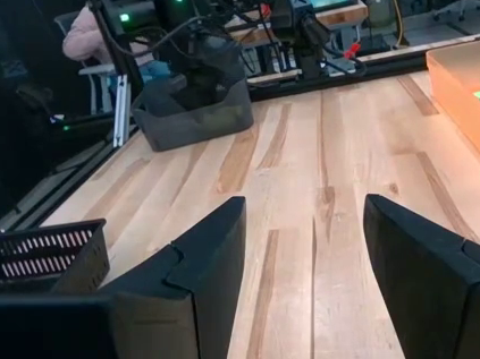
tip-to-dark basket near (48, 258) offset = left: 0.241 metres, then down: 0.170 metres, then forward: 0.212 metres
